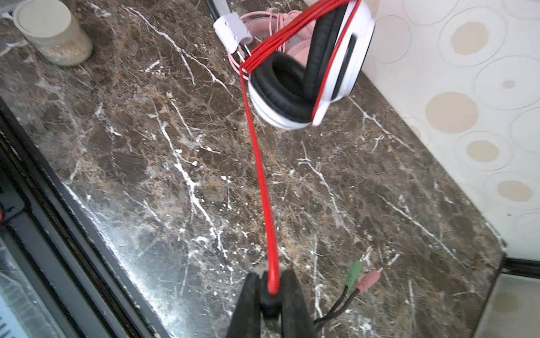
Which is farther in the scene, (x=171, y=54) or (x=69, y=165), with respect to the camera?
(x=171, y=54)

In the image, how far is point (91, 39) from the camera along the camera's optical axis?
437 mm

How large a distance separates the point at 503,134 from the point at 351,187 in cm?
33.8

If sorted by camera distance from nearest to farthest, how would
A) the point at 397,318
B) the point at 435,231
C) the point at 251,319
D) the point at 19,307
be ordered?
the point at 251,319
the point at 19,307
the point at 397,318
the point at 435,231

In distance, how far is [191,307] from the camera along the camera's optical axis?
0.375 m

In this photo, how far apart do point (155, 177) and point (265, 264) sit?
26.0 cm

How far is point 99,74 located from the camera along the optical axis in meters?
0.425

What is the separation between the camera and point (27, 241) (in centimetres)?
34.0

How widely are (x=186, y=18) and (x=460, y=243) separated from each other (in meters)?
0.853

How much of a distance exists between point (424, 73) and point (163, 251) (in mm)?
669

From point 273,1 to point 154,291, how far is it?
69.5cm

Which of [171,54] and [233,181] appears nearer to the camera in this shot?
[233,181]

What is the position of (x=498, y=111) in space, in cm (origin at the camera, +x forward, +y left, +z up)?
(44.3, -48.0, 11.5)

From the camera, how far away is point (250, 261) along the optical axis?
414 mm

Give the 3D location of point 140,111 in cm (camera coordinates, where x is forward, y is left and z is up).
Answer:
(42.8, 25.9, 10.8)

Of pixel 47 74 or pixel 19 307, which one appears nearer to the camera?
pixel 19 307

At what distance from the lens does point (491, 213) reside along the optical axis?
0.572 metres

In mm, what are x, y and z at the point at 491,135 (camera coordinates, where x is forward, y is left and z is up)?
(477, -498, 71)

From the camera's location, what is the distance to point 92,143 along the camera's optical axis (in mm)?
394

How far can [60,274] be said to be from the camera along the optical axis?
341mm

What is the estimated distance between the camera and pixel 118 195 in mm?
386

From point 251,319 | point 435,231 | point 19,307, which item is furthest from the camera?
point 435,231

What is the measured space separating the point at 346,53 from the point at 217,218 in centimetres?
33.6
